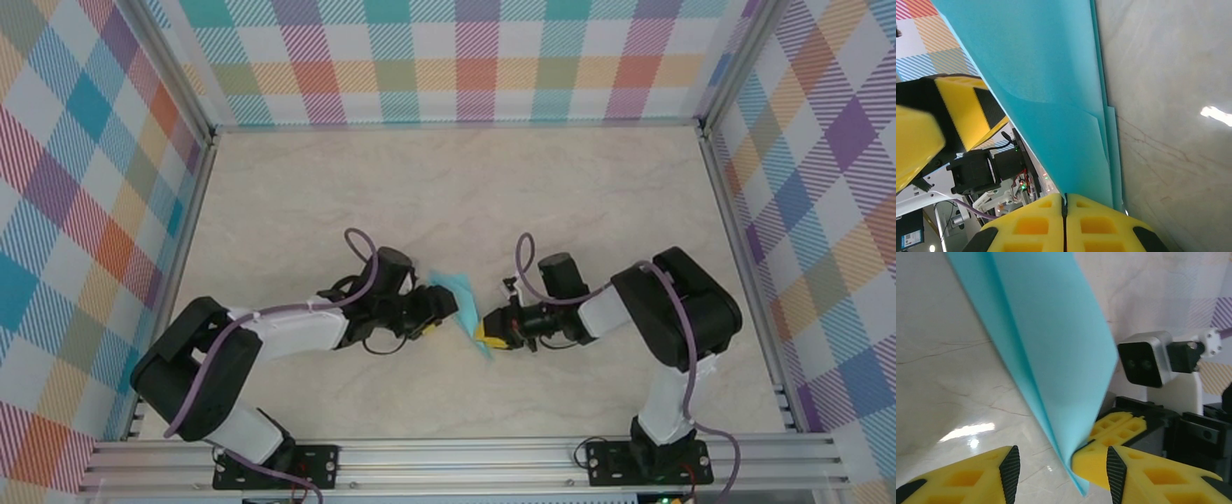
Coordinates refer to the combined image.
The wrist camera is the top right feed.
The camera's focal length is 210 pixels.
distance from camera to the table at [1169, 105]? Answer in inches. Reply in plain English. From the lens, the table at [1169, 105] is about 2 inches away.
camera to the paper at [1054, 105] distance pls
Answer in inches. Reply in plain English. The camera depth at the paper at [1054, 105] is 3 inches.
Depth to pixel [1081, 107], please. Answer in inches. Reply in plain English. Along the camera's viewing axis, pixel [1081, 107] is 3 inches out.
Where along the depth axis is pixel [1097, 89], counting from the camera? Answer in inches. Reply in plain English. The depth of pixel [1097, 89] is 3 inches.
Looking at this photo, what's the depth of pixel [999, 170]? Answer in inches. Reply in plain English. The z-distance from the camera to pixel [999, 170] is 17 inches.
